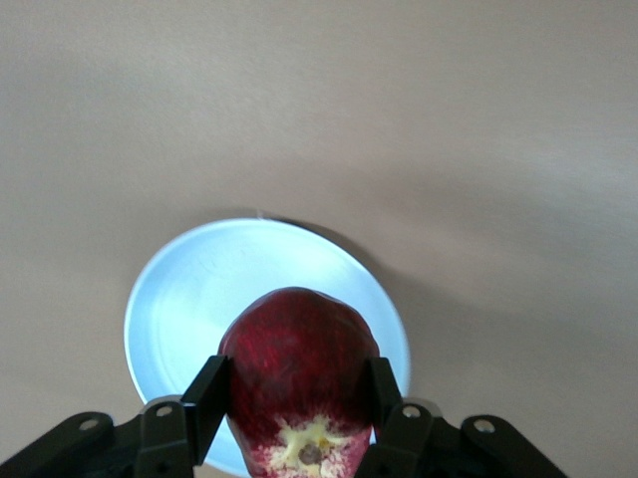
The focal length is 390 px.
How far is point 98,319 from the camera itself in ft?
0.984

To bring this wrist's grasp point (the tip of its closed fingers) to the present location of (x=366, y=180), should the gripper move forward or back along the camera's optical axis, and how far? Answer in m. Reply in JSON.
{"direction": "forward", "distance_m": 0.083}

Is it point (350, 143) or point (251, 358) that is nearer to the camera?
point (251, 358)

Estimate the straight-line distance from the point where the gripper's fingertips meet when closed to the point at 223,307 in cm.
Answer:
13.0

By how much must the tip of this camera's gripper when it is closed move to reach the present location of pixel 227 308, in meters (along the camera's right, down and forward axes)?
(-0.058, -0.016, 0.113)

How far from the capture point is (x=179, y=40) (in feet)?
0.789

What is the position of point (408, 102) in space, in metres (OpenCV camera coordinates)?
(0.052, -0.086, 0.233)

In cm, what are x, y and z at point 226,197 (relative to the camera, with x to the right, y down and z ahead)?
(-6.5, -3.1, 26.2)

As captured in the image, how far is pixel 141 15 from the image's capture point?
0.240 m

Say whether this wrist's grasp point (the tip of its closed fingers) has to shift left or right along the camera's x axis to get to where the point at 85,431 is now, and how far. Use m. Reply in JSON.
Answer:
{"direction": "left", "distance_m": 0.052}

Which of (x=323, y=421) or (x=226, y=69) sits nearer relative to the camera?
(x=323, y=421)

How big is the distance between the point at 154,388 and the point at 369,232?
0.198 metres

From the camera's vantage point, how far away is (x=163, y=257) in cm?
25.7

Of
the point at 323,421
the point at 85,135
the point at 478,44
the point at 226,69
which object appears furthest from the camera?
the point at 85,135

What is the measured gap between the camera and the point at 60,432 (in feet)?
0.333

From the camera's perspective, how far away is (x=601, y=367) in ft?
0.850

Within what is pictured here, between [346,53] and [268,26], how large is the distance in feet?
0.164

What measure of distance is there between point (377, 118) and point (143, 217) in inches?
6.91

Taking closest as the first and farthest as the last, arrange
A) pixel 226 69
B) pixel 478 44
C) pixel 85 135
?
pixel 478 44 → pixel 226 69 → pixel 85 135

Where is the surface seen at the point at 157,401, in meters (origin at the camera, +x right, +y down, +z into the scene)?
(-0.051, 0.049, 0.118)

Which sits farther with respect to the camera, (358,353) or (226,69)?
(226,69)

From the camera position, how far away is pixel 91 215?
0.278 metres

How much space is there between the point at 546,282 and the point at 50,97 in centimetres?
35.3

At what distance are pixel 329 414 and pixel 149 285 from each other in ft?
0.584

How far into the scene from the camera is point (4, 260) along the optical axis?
297 mm

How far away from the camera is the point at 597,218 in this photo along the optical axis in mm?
236

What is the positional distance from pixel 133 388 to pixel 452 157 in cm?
30.0
